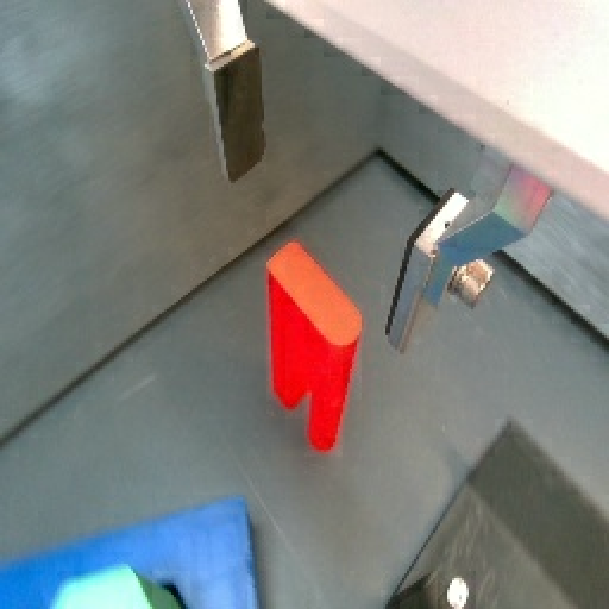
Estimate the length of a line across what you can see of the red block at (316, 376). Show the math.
True size ≈ 10.3 cm
Edge pixels: (312, 259), (320, 449)
Size in the image = √((320 − 312)² + (449 − 259)²) = 190 px
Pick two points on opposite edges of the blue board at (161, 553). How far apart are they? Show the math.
True size ≈ 9.4 cm
Edge pixels: (46, 553), (250, 553)
Size in the image = 250 − 46 = 204 px
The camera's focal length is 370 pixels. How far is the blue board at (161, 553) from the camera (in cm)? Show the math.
Distance from the camera = focal length × true size / size in the image = 370 × 9.4 / 204 = 17.0 cm
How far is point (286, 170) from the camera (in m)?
0.326
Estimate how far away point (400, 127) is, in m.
0.366
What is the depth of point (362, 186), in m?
0.363
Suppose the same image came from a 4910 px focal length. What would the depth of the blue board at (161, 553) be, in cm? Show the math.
Distance from the camera = focal length × true size / size in the image = 4910 × 9.4 / 204 = 226.2 cm
